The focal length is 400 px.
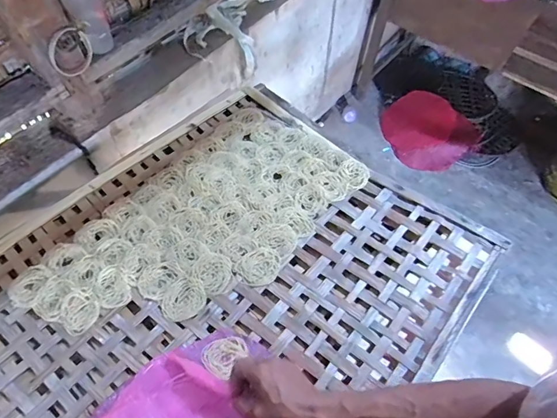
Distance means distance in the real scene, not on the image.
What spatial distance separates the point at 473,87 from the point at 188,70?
1.399 m

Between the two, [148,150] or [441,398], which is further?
[148,150]

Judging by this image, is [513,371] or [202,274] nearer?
[202,274]

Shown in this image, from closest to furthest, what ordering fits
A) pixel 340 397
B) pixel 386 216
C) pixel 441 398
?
pixel 441 398
pixel 340 397
pixel 386 216

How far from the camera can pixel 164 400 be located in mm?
583

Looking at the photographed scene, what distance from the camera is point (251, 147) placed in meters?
0.875

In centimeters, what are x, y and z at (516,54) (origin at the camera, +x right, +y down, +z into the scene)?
(81.3, -52.8, 137.2)

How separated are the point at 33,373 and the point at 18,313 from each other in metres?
0.105

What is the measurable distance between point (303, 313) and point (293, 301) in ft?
0.091

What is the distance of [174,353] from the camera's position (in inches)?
24.80

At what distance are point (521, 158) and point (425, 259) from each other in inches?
46.17

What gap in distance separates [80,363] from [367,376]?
45.1cm

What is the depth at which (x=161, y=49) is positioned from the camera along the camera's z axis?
3.445 feet

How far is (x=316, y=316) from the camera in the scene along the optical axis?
677 mm

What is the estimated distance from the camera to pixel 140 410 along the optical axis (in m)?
0.578

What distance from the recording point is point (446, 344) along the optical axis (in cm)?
63.8

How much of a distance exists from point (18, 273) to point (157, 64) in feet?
1.964

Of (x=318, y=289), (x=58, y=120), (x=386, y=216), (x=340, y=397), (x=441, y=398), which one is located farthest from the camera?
(x=58, y=120)

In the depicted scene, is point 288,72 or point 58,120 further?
point 288,72

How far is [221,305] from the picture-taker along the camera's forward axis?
0.690 metres

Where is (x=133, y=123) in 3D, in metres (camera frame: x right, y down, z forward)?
(-0.344, -0.202, 0.945)

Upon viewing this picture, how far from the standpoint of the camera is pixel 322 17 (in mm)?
1394

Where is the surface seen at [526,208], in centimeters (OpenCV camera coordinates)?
(96.4, -0.3, 156.2)
